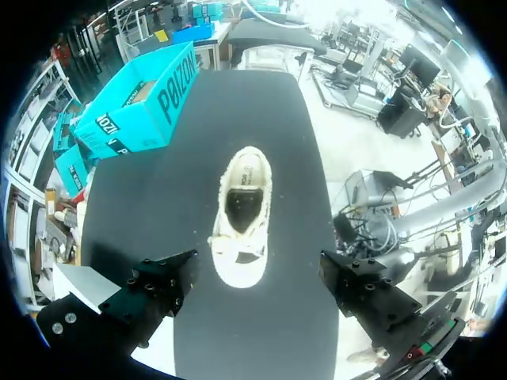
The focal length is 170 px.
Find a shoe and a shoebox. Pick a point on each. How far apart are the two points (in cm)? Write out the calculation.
Shoe: at (238, 241), depth: about 23.4 cm
Shoebox: at (132, 115), depth: about 24.7 cm
Gap in the image plane: about 33.4 cm
Depth gap = 24.7 - 23.4 = 1.3 cm
Total distance = sqrt(gap in the image plane^2 + depth gap^2) = sqrt(33.4^2 + 1.3^2) = 33.4 cm
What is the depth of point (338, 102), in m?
1.501
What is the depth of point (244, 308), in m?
0.263
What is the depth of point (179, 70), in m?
0.345
